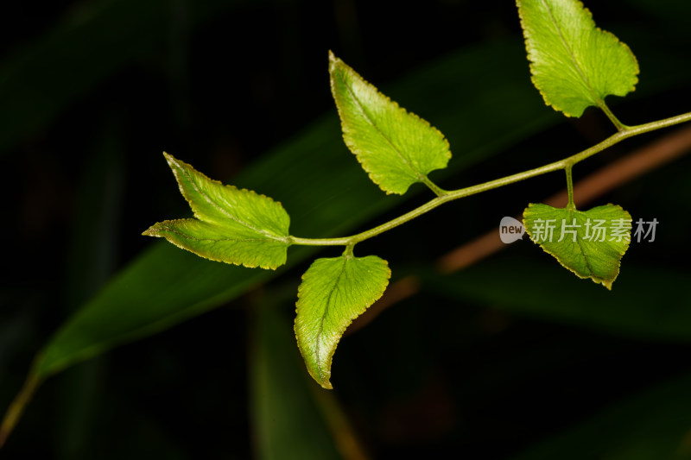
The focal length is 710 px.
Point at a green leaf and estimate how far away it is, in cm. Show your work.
Pixel: (313, 201)
Edge pixels: (32, 374), (520, 72)
Apparent size = sqrt((520 - 32)**2 + (374 - 72)**2) = 574 px
Physical size ~ 12.3 cm
Depth = focal length * physical size / apparent size = 710 * 12.3 / 574 = 15.2 cm
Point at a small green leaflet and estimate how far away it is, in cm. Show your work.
Pixel: (226, 223)
Edge pixels: (166, 159), (287, 248)
Apparent size = sqrt((287 - 166)**2 + (248 - 159)**2) = 150 px
Physical size ~ 2.5 cm
Depth = focal length * physical size / apparent size = 710 * 2.5 / 150 = 11.8 cm
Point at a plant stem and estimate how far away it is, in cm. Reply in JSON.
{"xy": [570, 187], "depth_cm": 11.6}
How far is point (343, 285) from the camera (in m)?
0.12
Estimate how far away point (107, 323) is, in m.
0.15
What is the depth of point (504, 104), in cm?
16.0
